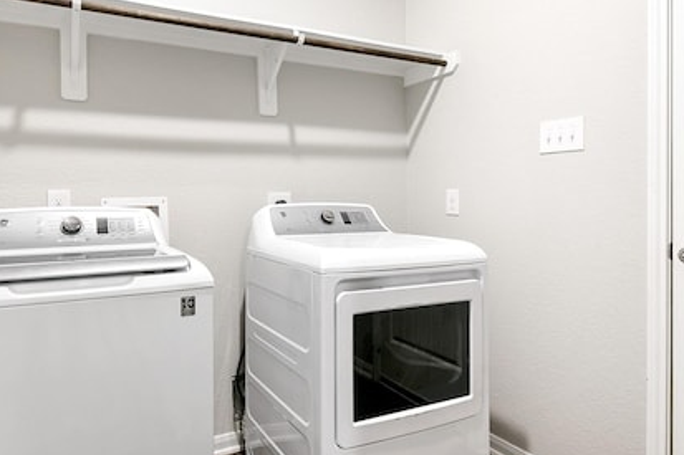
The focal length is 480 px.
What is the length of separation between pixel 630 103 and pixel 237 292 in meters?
1.60

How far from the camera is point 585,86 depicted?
68.6 inches

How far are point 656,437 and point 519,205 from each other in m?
0.85

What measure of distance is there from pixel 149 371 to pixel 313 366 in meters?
0.47

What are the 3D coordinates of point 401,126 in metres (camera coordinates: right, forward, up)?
(0.30, 2.51, 0.53)

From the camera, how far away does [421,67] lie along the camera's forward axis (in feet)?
7.65

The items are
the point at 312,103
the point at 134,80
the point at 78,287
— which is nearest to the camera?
the point at 78,287

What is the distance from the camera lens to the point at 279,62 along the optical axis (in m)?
1.95

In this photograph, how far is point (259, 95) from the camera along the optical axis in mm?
2053

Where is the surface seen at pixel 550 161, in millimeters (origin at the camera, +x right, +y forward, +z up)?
(764, 1866, 254)

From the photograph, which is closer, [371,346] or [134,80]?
[371,346]

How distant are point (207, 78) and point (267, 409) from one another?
1336mm

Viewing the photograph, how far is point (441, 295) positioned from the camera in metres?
1.56

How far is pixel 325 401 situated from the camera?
140 cm

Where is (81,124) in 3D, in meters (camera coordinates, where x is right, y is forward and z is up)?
(-0.99, 1.69, 0.39)

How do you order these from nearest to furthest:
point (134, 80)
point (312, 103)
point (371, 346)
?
point (371, 346), point (134, 80), point (312, 103)

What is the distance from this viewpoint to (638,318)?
5.50ft

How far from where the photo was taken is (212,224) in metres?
1.99

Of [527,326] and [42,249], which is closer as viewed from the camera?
[42,249]

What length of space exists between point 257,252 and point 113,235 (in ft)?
1.81

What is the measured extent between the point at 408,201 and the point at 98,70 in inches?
62.8

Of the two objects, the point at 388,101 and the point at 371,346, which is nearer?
the point at 371,346

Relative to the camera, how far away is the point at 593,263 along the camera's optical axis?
5.83 feet
